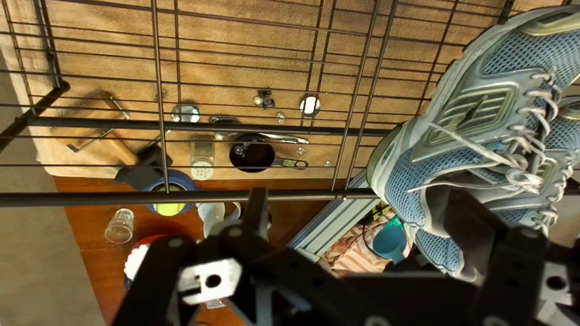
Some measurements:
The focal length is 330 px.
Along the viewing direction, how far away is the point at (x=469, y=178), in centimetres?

30.9 centimetres.

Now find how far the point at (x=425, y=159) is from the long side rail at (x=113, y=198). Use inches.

12.4 inches.

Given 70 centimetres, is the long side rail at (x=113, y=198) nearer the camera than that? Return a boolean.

True

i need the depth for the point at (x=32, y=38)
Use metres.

0.508 metres.

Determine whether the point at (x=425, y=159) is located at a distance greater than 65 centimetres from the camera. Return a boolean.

False

